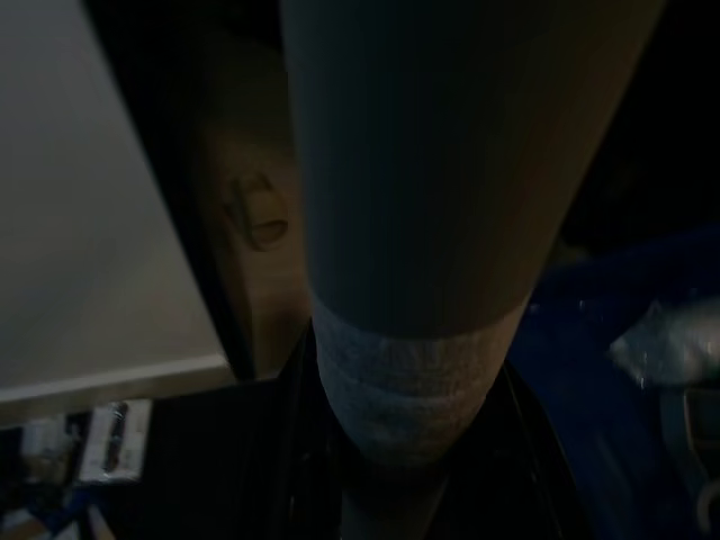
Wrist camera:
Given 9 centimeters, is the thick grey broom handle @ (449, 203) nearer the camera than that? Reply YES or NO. YES
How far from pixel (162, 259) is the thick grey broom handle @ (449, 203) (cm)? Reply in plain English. A string stretched from the thick grey broom handle @ (449, 203) to pixel (162, 259) would measure 53.6 centimeters.
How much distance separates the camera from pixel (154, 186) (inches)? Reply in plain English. Pixel (154, 186) lies at roughly 17.5 inches from the camera.
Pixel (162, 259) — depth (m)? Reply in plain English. Pixel (162, 259) appears at a camera distance of 0.526 meters.
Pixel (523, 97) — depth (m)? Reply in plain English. Seen from the camera, pixel (523, 97) lies at a depth of 0.040 meters.
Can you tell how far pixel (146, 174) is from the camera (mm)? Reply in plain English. Pixel (146, 174) appears at a camera distance of 433 millimeters.
